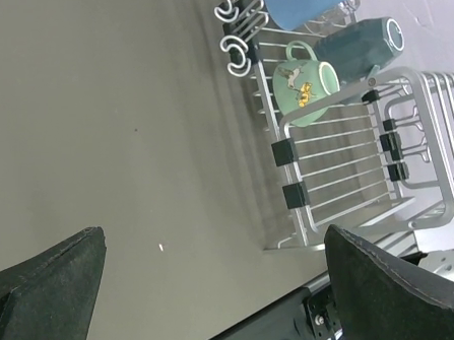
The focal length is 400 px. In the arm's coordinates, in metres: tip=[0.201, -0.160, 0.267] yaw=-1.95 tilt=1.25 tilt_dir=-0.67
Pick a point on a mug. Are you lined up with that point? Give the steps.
Mug: pixel (302, 81)
Spot straight below the gripper: (22, 267)
Offset right in the picture ~ 0.291 m
Offset up in the picture ~ 0.245 m
Picture right, in the arm's axes = (cos(yaw), sin(yaw)) = (cos(-1.95), sin(-1.95)) = (-0.370, -0.929)
Picture up, in the arm's axes = (-sin(yaw), cos(yaw)) = (0.929, -0.370)
Move = offset right * picture right + offset up * picture up = 0.291 * (-0.370, -0.929) + 0.245 * (0.929, -0.370) = (0.120, -0.361) m
Goal = tip + move = (0.201, -0.160) + (0.120, -0.361) = (0.321, -0.521) m
Length of the move = sqrt(0.120**2 + (-0.361)**2) = 0.380 m
Lined up (within 0.02 m)? 0.380 >= 0.02, so no
